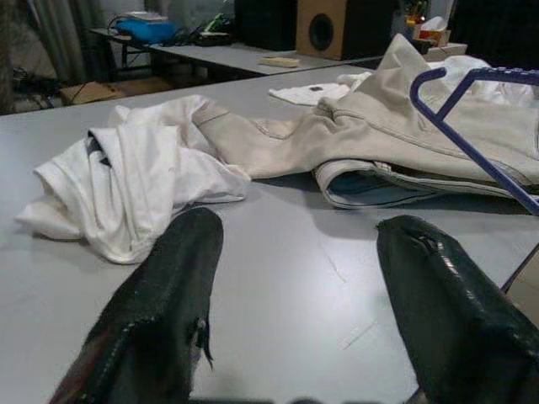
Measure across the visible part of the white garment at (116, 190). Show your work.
Actual size: about 17.9 cm
Opposite edges: (45, 235), (203, 138)
Size in pixels = sqrt((203 - 45)^2 + (235 - 138)^2) = 185 px
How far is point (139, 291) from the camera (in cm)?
6.4
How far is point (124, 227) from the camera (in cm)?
27.5
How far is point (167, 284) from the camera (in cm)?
6.5
